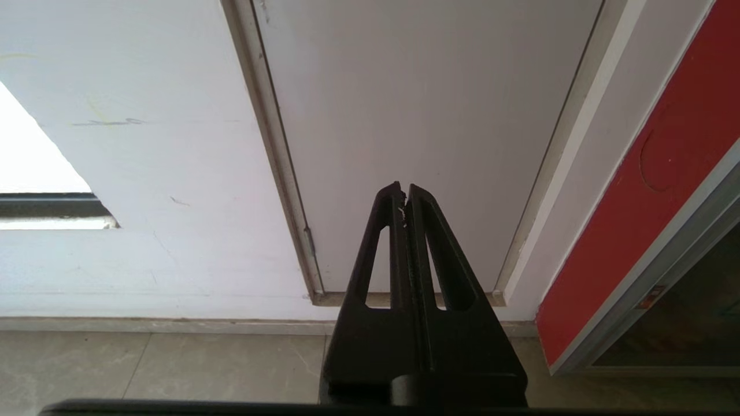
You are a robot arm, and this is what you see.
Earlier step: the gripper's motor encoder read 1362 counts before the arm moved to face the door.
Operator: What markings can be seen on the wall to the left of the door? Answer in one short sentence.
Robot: The wall has a few faint scuffs and scratches on it.
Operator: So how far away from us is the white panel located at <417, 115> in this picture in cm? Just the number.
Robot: 69.7
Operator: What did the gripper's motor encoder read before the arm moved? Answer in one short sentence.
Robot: The encoder read 1362 counts.
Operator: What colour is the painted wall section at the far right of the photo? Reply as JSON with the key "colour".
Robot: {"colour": "red"}
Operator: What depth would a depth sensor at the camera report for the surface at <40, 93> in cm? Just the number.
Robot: 67.1
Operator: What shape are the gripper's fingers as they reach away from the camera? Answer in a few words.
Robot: Tapered, with long slots
